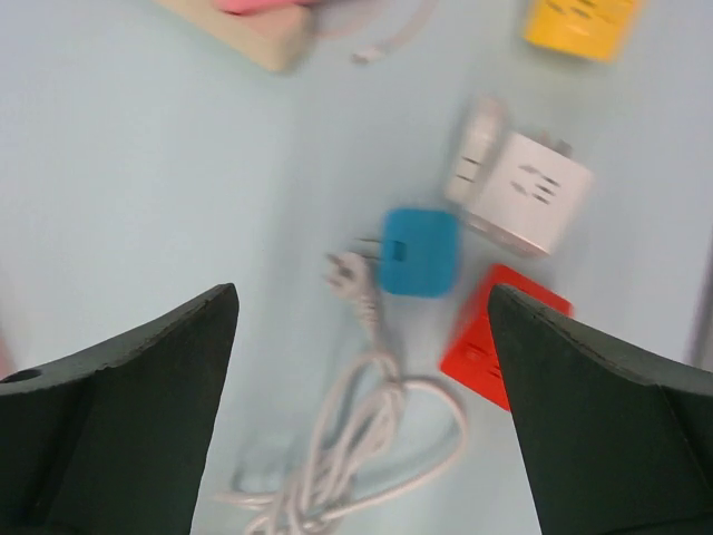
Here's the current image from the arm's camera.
Check whether the distance from the camera to point [657, 329] exceeds 10 centimetres.
Answer: yes
How far from point [86, 134] is point [657, 329]?
Answer: 50.5 centimetres
Depth reading at point [591, 453]?
Answer: 8.5 centimetres
what's the real distance point [660, 144] to point [291, 195]
Answer: 29.1 centimetres
Which lies at the greater depth: point [601, 169] or point [86, 134]?
Answer: point [86, 134]
Is point [291, 195] more than 66 centimetres from where the picture was taken?
Answer: no
Point [525, 79] is how far from point [601, 169]?
Answer: 9.3 centimetres
